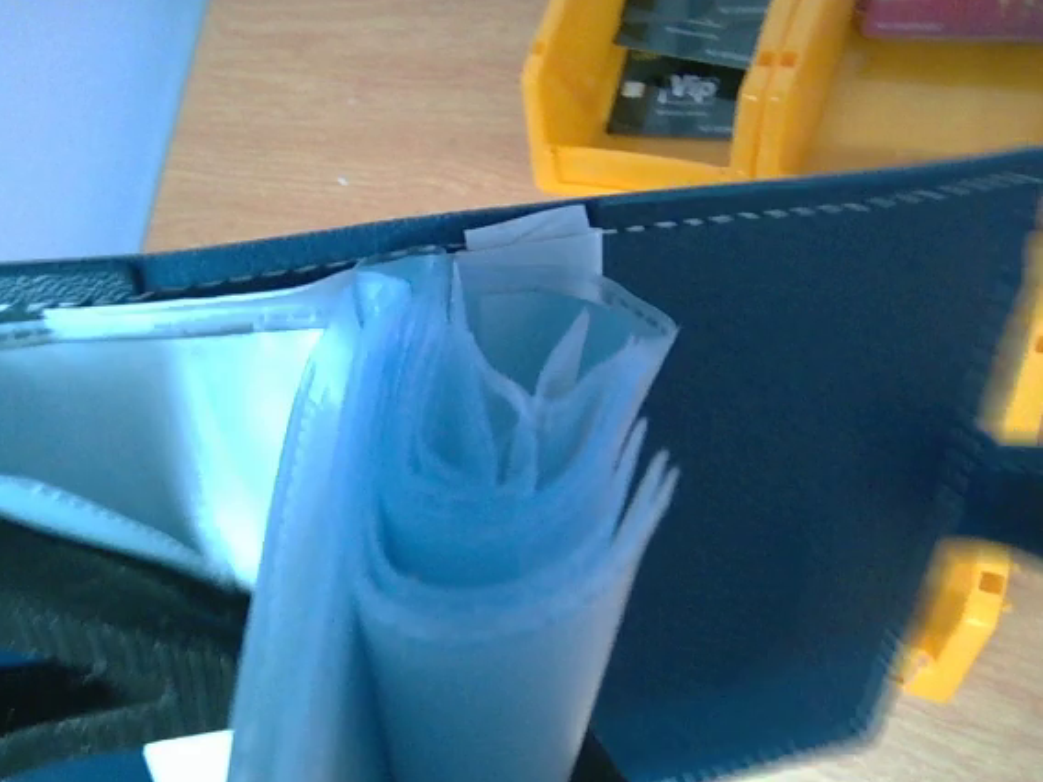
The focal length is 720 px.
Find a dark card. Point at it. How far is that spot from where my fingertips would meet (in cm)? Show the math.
Where the fingertips would meet: pixel (454, 682), depth ≈ 9.5 cm
Dark card: pixel (669, 96), depth ≈ 40.9 cm
Forward = object depth − fingertip depth = 40.9 − 9.5 = 31.4 cm
Right of the fingertips ≈ 12.4 cm
Down from the fingertips ≈ -22.2 cm
Total distance = √(forward² + right² + down²) = √(31.4² + 12.4² + (-22.2)²) = 40.4 cm
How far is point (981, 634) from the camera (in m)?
0.259
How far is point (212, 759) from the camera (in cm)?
9.7
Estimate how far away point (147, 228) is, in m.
0.622
